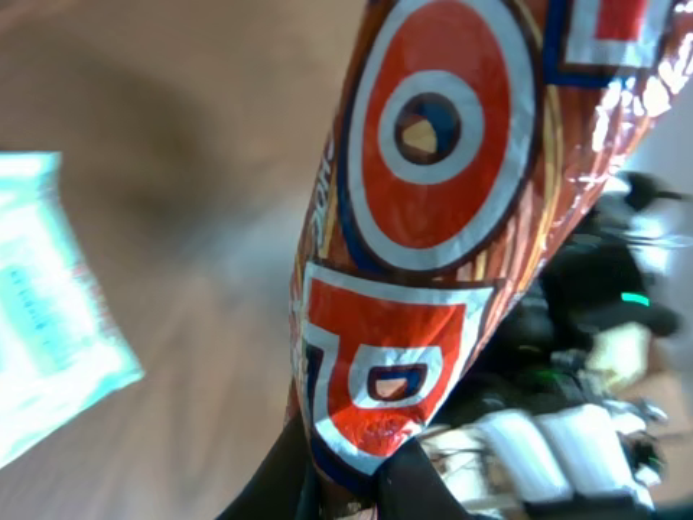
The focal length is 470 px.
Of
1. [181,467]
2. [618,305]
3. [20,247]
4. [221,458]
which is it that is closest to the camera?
[20,247]

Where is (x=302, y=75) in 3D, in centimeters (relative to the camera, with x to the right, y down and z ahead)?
(-6.1, -25.4, 64.4)

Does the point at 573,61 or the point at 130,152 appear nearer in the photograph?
the point at 573,61

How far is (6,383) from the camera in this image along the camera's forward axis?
191mm

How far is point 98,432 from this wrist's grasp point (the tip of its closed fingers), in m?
0.188

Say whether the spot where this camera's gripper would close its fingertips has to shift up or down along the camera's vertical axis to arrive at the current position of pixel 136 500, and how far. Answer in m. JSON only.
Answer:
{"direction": "down", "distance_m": 0.089}

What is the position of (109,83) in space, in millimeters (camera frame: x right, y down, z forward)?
(-160, -119, 311)

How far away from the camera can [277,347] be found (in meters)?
0.390

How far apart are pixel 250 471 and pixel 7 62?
28.4 cm

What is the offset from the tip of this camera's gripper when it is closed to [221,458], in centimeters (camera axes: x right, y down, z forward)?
(-7.7, 9.3, 20.1)

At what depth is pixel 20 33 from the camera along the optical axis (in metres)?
0.261

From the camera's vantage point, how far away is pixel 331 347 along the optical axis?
0.063 metres

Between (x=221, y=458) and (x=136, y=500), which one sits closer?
(x=136, y=500)

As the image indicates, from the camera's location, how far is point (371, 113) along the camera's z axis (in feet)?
0.188

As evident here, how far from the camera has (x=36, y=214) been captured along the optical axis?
21.3cm

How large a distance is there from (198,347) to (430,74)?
288 mm

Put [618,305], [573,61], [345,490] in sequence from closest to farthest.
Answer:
1. [573,61]
2. [345,490]
3. [618,305]

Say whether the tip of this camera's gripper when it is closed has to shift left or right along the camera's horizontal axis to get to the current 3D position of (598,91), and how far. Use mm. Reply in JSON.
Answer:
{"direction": "right", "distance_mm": 28}

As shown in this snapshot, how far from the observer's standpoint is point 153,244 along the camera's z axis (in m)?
0.303

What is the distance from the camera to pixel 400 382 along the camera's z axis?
0.062 metres

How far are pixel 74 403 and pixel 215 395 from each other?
10.3 centimetres

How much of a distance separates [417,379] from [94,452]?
22.3 cm

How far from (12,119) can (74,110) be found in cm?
4.3

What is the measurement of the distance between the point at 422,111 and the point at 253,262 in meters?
0.354

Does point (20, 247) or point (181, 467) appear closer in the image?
point (20, 247)

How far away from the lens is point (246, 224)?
0.405 meters

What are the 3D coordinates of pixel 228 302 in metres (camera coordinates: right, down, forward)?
(-0.089, 0.032, 0.353)
